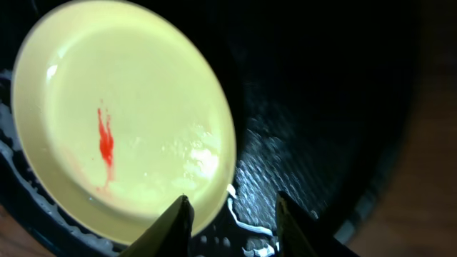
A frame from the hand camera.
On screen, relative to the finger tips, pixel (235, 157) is higher.
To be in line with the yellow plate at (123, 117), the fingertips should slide 8.0 cm left.
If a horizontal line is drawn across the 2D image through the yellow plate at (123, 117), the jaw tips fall below it.
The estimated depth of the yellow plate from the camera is 17.7 cm.
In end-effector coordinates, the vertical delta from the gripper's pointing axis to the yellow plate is 0.5 cm up.
